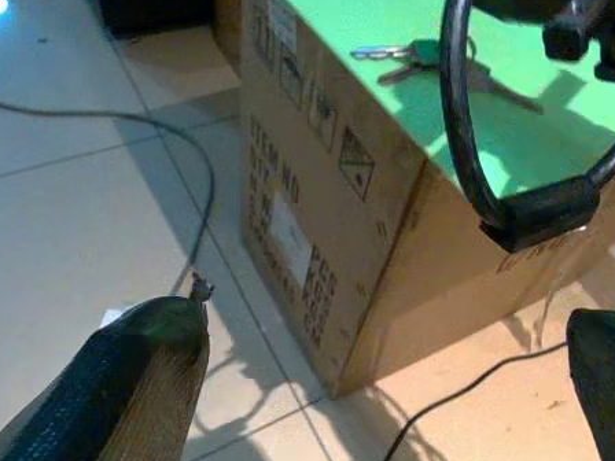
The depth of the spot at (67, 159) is 91.6cm.
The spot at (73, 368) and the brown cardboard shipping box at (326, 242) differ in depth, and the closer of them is the spot at (73, 368).
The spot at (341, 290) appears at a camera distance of 58.2cm.
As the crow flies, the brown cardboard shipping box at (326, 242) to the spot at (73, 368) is 51.0cm.
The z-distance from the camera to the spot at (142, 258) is 83.2cm.
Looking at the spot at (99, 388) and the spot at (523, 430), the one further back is the spot at (523, 430).
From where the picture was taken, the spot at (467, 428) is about 73.7cm away.
